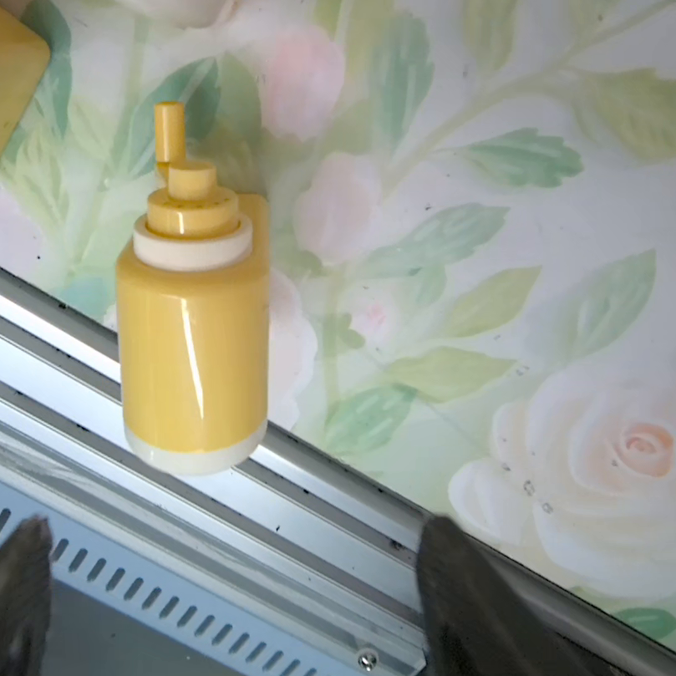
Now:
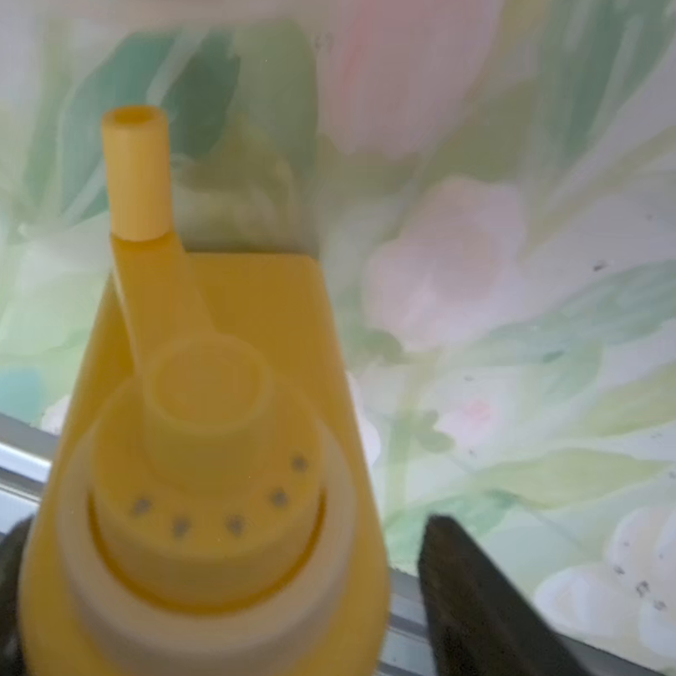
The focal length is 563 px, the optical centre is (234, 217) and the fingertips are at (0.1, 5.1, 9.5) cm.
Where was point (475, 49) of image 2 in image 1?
[336, 82]
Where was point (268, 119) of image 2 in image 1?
[236, 118]
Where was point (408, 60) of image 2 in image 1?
[303, 87]
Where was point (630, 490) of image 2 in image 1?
[493, 386]
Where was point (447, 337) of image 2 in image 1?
[348, 256]
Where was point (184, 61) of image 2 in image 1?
[195, 87]
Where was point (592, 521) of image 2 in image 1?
[474, 416]
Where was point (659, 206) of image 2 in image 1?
[452, 169]
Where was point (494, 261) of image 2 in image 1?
[366, 204]
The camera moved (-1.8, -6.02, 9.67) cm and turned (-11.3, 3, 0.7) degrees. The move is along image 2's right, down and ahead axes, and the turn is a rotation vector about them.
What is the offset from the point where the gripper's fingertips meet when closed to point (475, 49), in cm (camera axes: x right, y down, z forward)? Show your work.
Same point in image 1: (336, 82)
Lens distortion: small
With the camera's turn undone = (336, 82) rotated by (11.3, -3, -0.7) degrees = (309, -42)
Parallax in x = 309 - 475 = -166 px
Pixels from centre = 309 - 234 = 75 px
Depth = (focal length * move right - pixels from centre * move ahead) / parallax = (563 * (-1.8) - 75 * 9.67) / (-166) = (-1013.4 - 725.25) / (-166) = -1738.65 / (-166) = 10.5 cm
Right of the camera: about 4.5 cm
Down from the camera: about -2.9 cm
Offset = (right, down, depth) - fingertips = (4.5, -2.9, 10.5) - (0.1, 5.1, 9.5) = (4.4, -8.0, 1.0) cm
Would closing now pinch that exact spot? no
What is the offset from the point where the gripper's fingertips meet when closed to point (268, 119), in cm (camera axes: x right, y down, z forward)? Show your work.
Same point in image 1: (236, 118)
Lens distortion: small
With the camera's turn undone = (236, 118) rotated by (11.3, -3, -0.7) degrees = (204, -2)
Parallax in y = -2 - 119 = -121 px
Pixels from centre = -2 - 217 = -219 px
Depth = (focal length * move down - pixels from centre * move ahead) / parallax = (563 * (-6.02) - (-219) * 9.67) / (-121) = (-3389.26 - (-2117.73)) / (-121) = -1271.53 / (-121) = 10.5 cm
Right of the camera = (x - centre x) * depth / focal length = (268 - 234) * 10.5 / 563 = 0.6 cm
Down from the camera = (y - centre y) * depth / focal length = (119 - 217) * 10.5 / 563 = -1.8 cm
Offset = (right, down, depth) - fingertips = (0.6, -1.8, 10.5) - (0.1, 5.1, 9.5) = (0.5, -6.9, 1.0) cm
Would closing now pinch that exact spot? no
